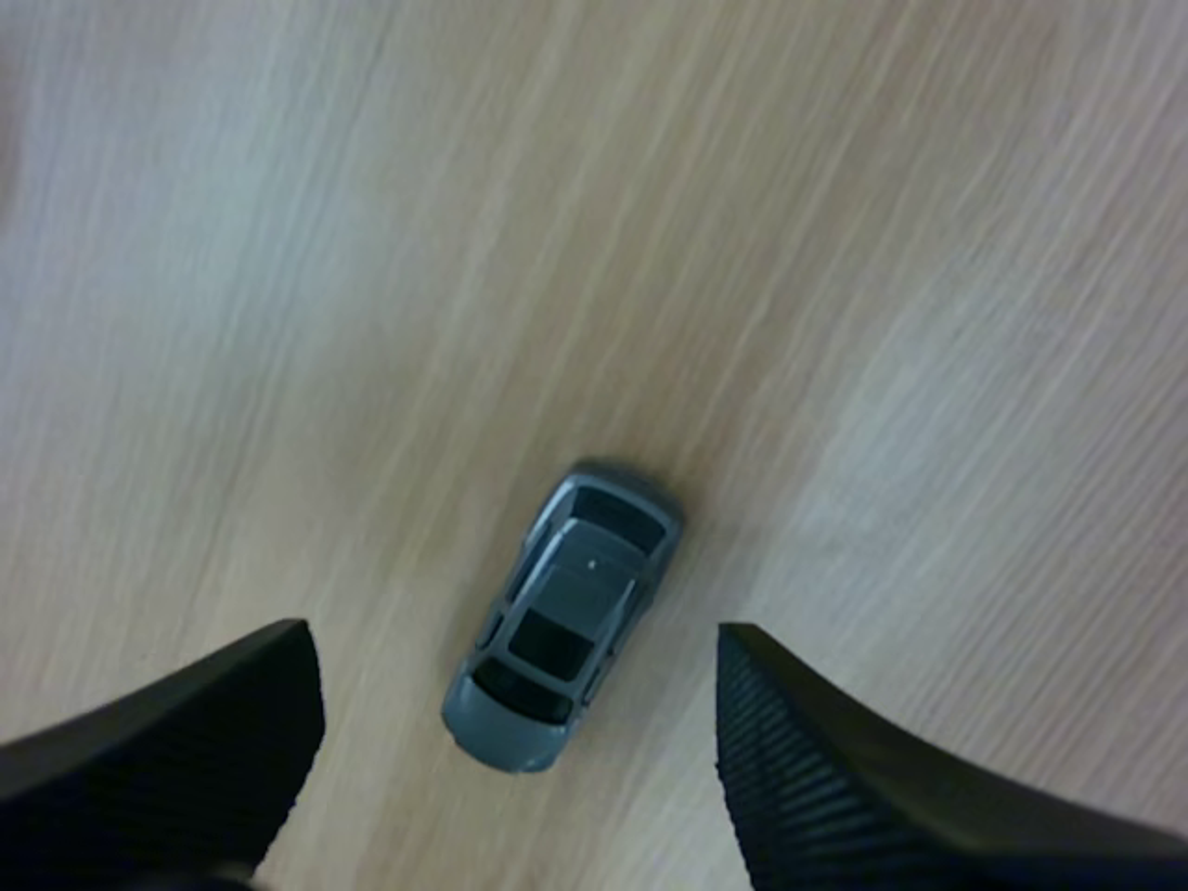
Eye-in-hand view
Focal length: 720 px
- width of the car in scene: 0.025 meters
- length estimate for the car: 0.067 meters
